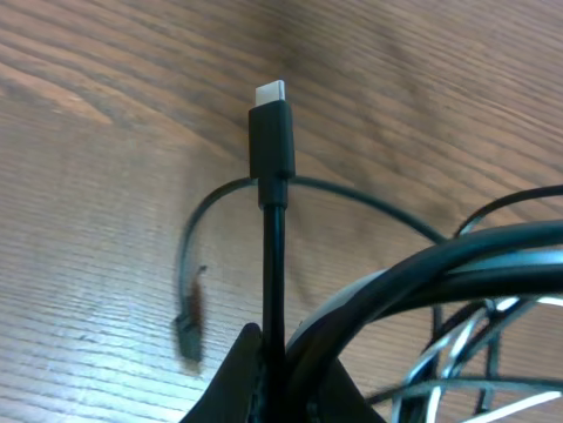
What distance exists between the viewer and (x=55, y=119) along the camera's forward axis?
0.220 m

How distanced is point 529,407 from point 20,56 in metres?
0.417

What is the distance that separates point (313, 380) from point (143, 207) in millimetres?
187

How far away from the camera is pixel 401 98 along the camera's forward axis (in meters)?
0.268

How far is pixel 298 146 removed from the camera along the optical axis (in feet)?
0.824

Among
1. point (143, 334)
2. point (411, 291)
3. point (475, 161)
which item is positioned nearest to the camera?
point (411, 291)

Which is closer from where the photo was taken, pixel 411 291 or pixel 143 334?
pixel 411 291

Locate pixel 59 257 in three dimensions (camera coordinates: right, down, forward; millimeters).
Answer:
(-128, 27, 219)

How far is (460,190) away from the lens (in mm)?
276

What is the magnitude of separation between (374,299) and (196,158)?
0.607 feet

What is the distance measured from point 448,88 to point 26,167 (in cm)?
28.2

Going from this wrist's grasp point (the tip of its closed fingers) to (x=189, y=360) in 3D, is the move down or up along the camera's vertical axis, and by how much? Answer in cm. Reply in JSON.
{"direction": "down", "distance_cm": 5.7}

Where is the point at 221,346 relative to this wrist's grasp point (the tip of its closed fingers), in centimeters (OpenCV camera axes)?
(-3.7, 5.0, 14.1)

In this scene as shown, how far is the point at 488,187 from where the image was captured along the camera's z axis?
28.1cm

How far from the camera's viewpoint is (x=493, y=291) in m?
0.072

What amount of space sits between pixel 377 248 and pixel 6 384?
0.236 m

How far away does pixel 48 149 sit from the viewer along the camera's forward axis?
219 millimetres

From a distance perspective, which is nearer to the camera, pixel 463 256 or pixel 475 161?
pixel 463 256

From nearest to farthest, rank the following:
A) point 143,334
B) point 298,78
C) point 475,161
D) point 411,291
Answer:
point 411,291
point 143,334
point 298,78
point 475,161

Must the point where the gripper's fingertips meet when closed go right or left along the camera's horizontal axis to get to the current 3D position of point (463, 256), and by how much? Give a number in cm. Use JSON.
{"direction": "right", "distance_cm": 3.6}

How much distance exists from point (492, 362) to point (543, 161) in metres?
0.158

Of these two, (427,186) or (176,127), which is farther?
(427,186)

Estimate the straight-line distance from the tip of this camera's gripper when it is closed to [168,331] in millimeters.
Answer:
156

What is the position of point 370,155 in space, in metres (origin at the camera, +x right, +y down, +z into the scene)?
(0.061, -0.038, 0.262)

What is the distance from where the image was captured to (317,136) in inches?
10.00

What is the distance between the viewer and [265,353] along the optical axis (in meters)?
0.084

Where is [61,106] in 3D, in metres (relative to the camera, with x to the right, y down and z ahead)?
(-0.129, -0.061, 0.221)
